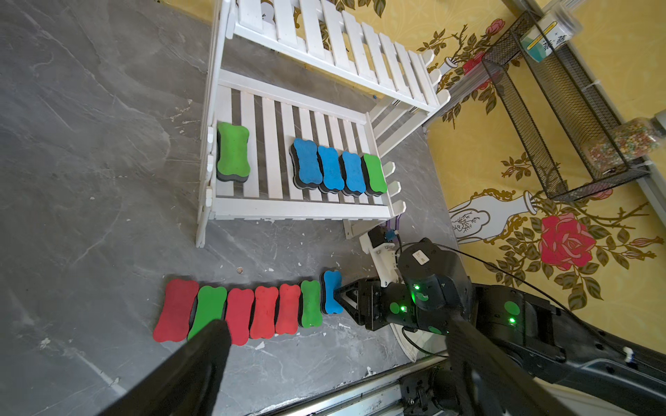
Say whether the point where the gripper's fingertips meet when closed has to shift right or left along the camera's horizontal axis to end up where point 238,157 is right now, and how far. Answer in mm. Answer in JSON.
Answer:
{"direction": "left", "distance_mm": 118}

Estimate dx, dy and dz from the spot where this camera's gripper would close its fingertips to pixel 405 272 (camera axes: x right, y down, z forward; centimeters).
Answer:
(8.7, 3.1, 19.0)

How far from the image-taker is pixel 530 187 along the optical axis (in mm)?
644

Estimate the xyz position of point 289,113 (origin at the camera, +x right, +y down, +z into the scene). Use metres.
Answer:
(-0.075, -0.137, 0.385)

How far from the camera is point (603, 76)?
0.543 metres

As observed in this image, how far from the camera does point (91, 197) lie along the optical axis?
318mm

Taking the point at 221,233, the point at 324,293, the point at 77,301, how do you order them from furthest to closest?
the point at 324,293 → the point at 221,233 → the point at 77,301

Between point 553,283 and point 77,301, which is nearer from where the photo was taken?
point 77,301

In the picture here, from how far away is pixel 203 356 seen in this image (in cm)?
8.3

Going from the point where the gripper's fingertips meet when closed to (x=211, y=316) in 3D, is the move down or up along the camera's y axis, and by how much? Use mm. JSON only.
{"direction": "down", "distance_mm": 102}

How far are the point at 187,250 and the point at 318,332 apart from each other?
25.3cm

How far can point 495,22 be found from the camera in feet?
2.139

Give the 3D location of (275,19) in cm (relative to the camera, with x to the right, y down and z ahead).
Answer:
(-5.7, -16.3, 22.2)

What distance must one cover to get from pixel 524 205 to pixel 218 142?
77.2 cm

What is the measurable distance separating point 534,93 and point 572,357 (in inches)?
27.11

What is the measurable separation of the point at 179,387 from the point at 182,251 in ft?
1.097

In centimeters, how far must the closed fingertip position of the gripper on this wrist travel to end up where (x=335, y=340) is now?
37.7

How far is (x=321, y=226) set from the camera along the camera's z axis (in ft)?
1.628

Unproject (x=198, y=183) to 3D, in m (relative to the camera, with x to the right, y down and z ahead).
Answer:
(-0.232, -0.029, 0.397)

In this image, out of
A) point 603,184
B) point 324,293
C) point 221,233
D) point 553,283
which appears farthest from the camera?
point 553,283

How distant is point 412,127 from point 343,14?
0.591ft

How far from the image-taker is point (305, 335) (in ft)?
1.309

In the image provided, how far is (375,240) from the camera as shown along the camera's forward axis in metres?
0.395

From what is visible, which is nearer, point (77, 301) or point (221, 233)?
point (77, 301)

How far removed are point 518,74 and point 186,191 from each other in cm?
91.6

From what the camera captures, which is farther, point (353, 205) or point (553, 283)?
point (553, 283)

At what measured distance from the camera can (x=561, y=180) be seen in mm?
578
